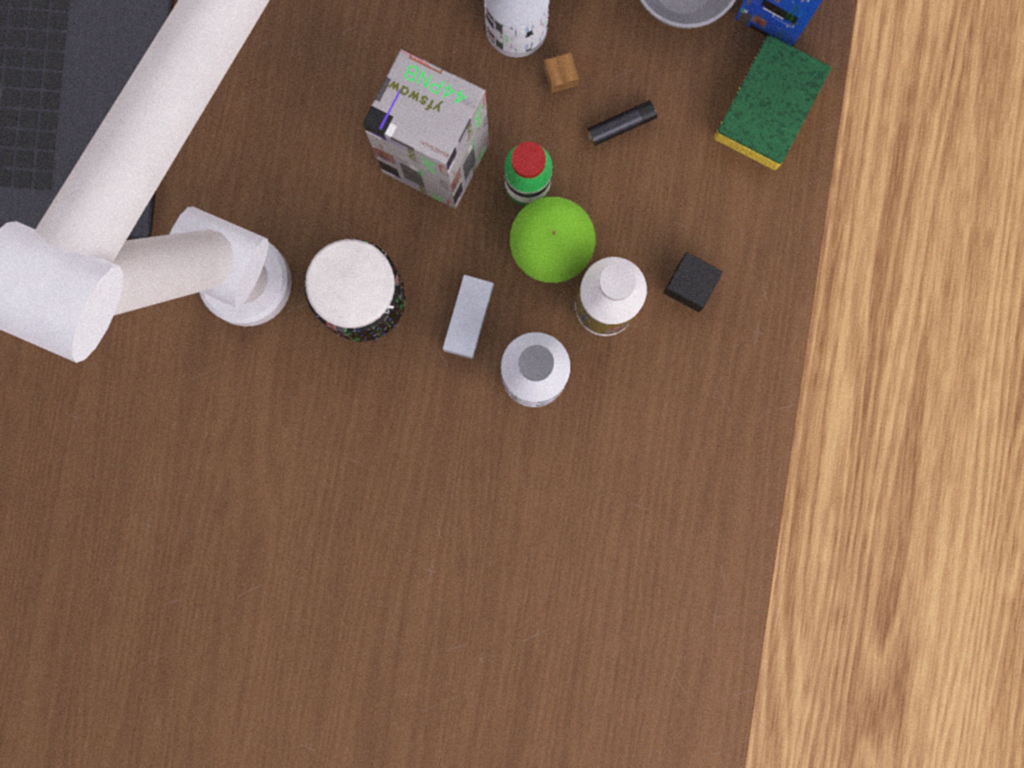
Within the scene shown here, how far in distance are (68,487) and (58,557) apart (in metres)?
0.065

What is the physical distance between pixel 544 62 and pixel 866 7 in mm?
1160

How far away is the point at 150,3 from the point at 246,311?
1.018 feet

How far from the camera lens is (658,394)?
144.3cm

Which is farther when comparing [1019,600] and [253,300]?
[1019,600]

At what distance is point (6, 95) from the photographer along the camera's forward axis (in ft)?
4.753

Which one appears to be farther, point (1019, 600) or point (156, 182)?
point (1019, 600)

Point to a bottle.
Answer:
[610, 296]

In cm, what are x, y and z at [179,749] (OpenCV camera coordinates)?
(-30.5, 33.6, 142.2)

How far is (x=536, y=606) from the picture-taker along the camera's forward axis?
1430 millimetres

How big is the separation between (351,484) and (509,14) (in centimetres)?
44.9

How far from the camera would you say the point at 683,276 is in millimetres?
1412

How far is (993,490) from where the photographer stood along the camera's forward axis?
238.0 cm

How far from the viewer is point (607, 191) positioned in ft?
4.775

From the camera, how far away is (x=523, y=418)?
1442 mm

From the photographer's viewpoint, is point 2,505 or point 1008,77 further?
point 1008,77

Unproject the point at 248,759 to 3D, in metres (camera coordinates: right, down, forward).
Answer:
(-0.242, 0.345, 1.421)

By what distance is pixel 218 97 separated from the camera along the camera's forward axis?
1.462 metres
